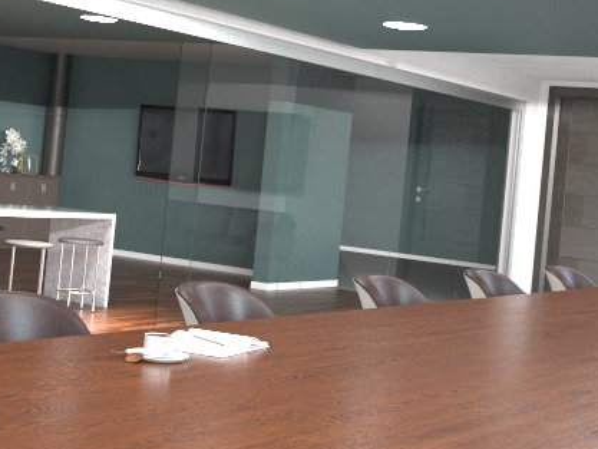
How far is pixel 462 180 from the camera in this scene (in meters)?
10.7

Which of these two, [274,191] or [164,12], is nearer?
[164,12]

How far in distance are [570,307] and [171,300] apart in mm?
2834

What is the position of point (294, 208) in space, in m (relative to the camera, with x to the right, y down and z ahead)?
(-0.03, -0.11, 8.45)

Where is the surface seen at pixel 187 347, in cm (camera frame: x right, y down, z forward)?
(-27, 30, 310)

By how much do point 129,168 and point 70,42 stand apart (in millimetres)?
1945

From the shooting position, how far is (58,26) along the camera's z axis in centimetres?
918

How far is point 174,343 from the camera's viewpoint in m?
3.11

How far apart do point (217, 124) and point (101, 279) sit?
240 cm

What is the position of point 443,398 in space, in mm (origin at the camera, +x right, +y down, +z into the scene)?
(314, 375, 2798)

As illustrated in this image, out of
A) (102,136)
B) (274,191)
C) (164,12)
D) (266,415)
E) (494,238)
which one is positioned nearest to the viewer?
(266,415)

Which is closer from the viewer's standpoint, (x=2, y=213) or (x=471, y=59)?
(x=2, y=213)

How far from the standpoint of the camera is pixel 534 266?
11.8 metres

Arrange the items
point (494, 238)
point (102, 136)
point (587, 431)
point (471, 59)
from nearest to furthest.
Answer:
1. point (587, 431)
2. point (471, 59)
3. point (494, 238)
4. point (102, 136)

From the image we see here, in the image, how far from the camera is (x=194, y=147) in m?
7.44

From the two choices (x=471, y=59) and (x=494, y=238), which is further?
(x=494, y=238)

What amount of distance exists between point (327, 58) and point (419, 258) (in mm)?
2223

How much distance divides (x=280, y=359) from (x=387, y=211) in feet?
21.4

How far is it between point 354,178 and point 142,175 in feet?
17.7

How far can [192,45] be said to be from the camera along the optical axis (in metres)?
7.33

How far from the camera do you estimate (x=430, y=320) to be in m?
4.29

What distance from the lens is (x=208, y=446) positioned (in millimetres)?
2109

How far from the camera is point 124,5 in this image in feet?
22.1
